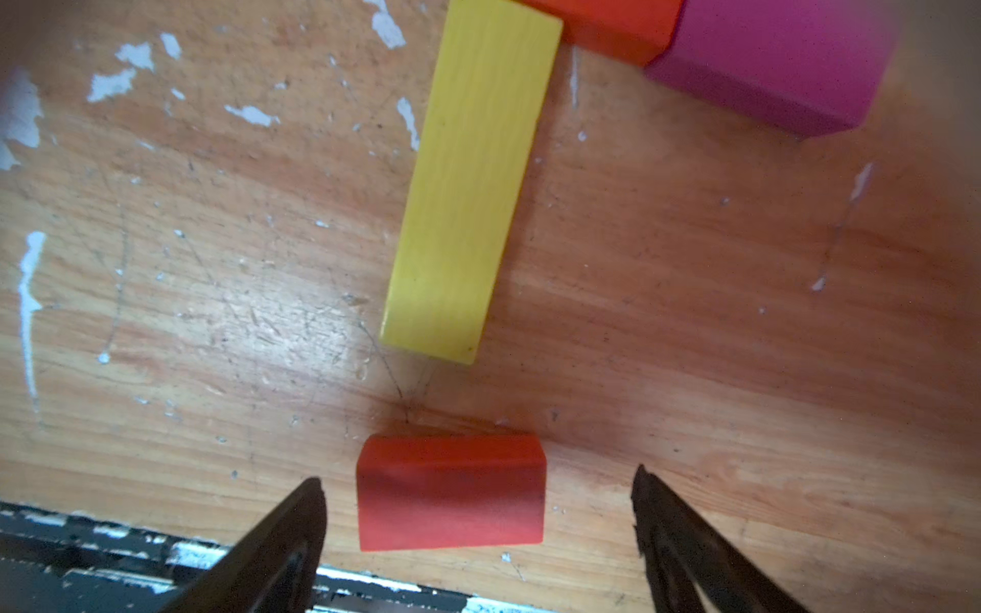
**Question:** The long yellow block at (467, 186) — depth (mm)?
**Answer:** 92 mm.

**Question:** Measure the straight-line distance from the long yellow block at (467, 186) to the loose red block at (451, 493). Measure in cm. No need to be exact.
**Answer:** 9 cm.

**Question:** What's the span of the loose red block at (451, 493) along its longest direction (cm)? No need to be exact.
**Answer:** 6 cm.

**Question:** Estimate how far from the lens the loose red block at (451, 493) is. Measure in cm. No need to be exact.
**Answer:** 11 cm.

